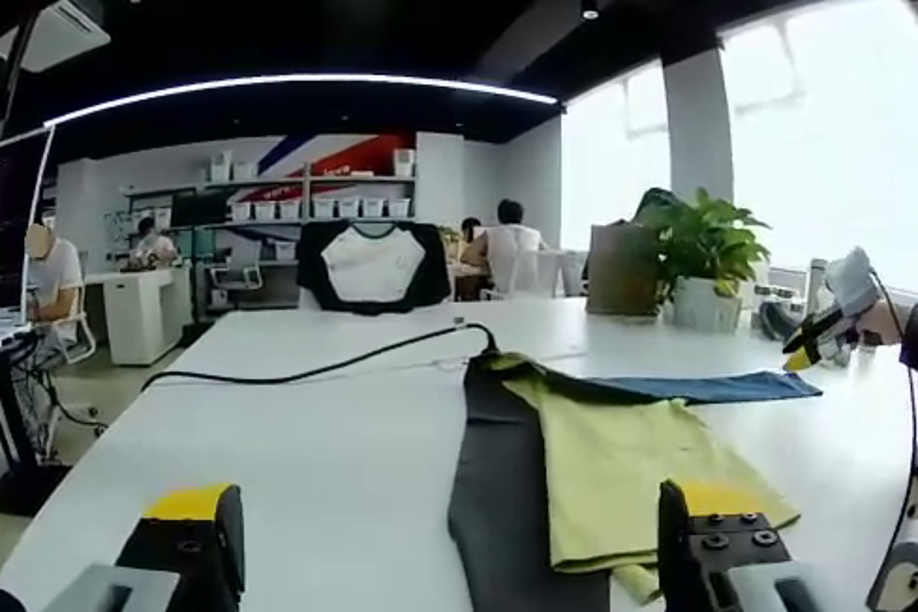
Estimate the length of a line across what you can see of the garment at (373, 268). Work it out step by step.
Physical size: about 45.7 cm
Edge pixels: (299, 268), (445, 268)
Apparent size = 445 - 299 = 146 px
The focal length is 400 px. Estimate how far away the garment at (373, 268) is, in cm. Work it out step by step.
Distance = focal length * physical size / apparent size = 400 * 45.7 / 146 = 125.2 cm
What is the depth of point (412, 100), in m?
4.508
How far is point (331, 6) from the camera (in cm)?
233.7
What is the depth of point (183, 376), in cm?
47.2
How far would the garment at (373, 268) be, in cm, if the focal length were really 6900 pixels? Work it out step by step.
Distance = focal length * physical size / apparent size = 6900 * 45.7 / 146 = 2159.8 cm
